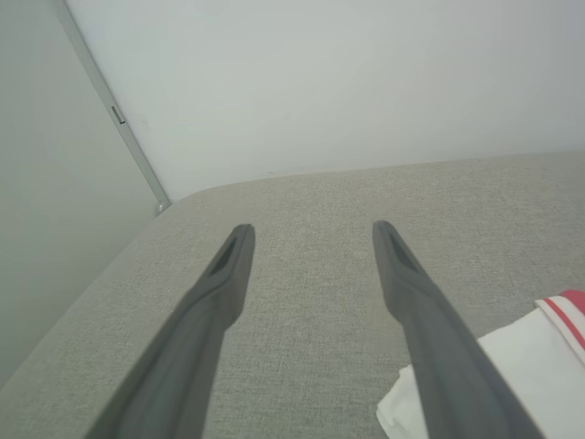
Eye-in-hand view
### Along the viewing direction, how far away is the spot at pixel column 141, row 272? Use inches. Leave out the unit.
13.6

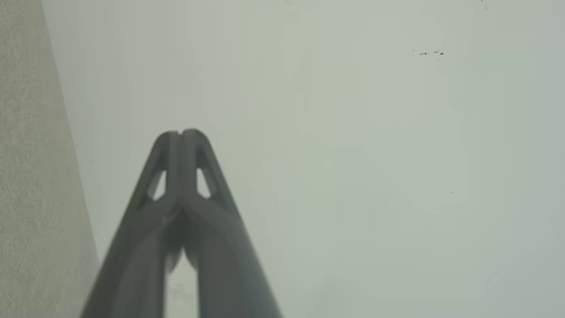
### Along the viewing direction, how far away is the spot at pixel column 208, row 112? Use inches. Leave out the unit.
26.5

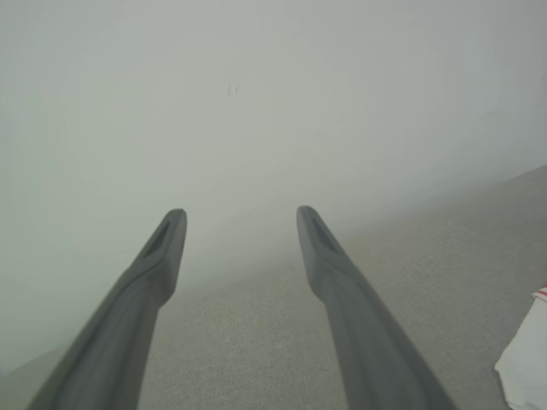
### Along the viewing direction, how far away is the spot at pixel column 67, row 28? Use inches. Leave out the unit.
14.5

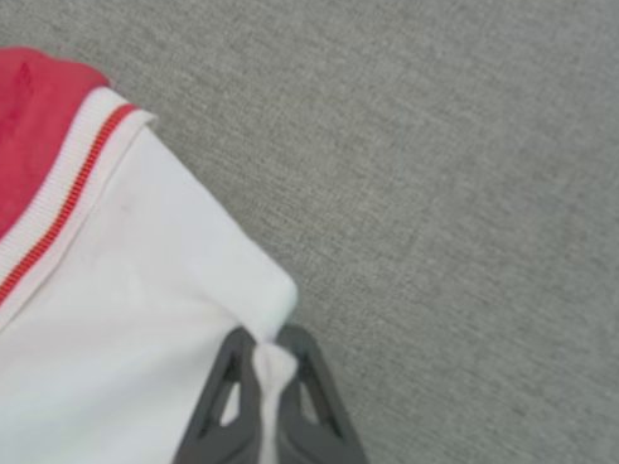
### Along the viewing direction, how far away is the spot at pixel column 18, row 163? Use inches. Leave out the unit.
6.0

